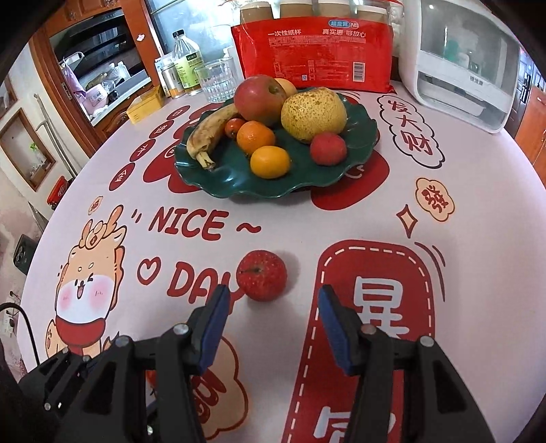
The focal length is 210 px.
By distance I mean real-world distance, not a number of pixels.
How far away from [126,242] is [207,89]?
32.0 centimetres

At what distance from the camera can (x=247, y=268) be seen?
12.4 centimetres

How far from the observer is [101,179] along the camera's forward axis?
0.28 meters

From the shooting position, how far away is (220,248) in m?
0.16

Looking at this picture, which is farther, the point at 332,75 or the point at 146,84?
the point at 146,84

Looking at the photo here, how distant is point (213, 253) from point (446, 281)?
18.8 cm

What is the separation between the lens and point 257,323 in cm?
12.9

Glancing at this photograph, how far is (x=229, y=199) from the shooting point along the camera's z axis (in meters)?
0.19

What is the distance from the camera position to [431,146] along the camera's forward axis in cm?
19.5

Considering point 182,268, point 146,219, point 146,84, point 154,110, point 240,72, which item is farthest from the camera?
point 146,84

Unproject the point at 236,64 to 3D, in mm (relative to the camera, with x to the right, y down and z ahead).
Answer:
(-71, -327, 297)

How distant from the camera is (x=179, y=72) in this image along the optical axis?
1.179ft

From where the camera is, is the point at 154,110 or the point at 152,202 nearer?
the point at 152,202

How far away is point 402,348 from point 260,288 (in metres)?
0.08

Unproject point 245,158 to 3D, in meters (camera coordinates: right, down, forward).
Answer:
(-0.030, -0.080, 0.208)

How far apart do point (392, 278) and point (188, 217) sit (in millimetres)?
181

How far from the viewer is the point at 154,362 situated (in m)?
0.06
